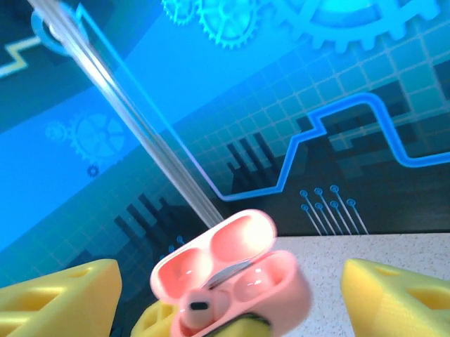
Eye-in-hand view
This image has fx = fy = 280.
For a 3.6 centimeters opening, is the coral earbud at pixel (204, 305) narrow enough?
Yes
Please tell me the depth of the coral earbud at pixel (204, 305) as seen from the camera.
Roughly 11.7 centimeters
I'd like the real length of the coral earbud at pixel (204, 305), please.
Roughly 2.3 centimeters
